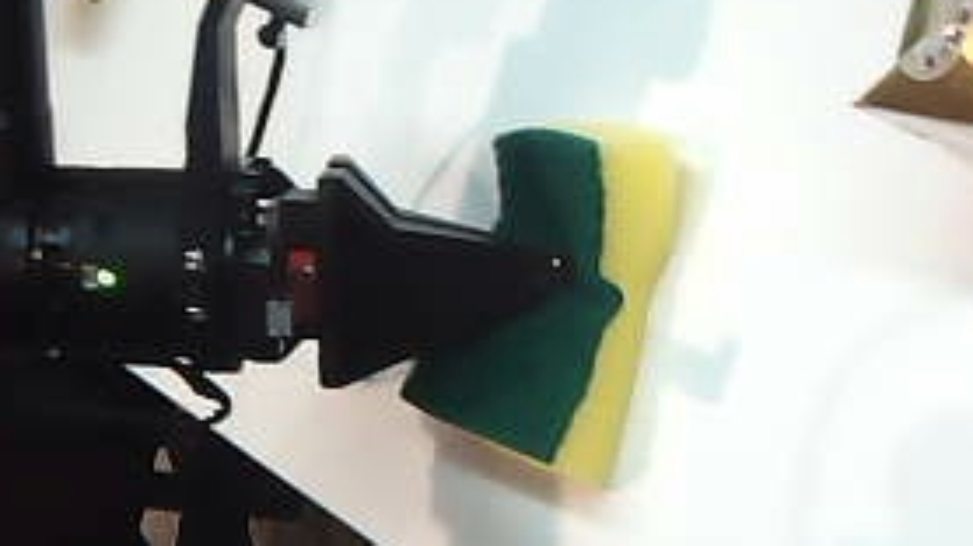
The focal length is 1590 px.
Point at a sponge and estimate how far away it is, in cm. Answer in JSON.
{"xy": [544, 386], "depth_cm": 48.0}
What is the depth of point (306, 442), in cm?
62.0
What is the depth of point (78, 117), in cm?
86.7
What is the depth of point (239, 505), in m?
2.178
